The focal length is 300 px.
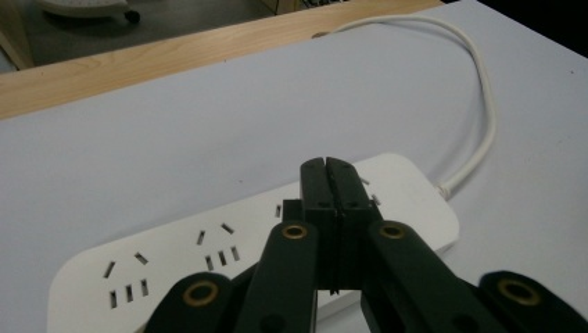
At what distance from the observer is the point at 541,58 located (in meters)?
0.352

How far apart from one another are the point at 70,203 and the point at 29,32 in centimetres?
180.1

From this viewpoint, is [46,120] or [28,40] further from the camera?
[28,40]

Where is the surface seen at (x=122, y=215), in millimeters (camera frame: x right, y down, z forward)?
(-108, 31, 189)

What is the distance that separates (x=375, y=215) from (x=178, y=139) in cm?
19.0

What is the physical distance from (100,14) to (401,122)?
1.737 m

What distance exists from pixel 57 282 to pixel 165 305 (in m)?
0.115

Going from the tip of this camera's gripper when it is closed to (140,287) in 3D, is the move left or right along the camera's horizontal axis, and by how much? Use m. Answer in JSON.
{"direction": "left", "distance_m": 0.078}

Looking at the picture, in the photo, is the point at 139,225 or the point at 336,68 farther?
the point at 336,68

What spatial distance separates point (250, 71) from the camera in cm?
29.1

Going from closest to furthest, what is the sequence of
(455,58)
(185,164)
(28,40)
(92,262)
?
(92,262) → (185,164) → (455,58) → (28,40)

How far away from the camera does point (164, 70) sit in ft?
1.034

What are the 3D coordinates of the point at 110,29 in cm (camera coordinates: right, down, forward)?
(-92.5, -68.8, 150.0)

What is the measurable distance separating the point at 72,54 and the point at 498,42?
1643 mm

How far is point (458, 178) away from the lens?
0.666ft

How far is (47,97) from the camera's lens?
0.907 feet

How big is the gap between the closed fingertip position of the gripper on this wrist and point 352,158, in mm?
126

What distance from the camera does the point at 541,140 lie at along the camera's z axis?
263 mm

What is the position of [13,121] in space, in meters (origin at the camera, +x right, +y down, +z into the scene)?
(-0.216, -0.035, 0.229)

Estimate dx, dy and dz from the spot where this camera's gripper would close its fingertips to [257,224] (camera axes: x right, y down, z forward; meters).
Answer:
(-0.029, 0.023, 0.045)

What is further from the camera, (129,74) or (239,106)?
(129,74)

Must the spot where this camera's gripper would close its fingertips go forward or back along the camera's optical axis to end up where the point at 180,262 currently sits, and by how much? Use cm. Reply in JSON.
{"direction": "forward", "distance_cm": 2.9}

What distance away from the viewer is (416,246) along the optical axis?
66 mm

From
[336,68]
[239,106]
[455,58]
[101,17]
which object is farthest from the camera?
[101,17]

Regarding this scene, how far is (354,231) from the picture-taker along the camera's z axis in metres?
0.079

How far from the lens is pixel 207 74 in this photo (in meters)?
0.282

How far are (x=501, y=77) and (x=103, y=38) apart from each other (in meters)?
1.705
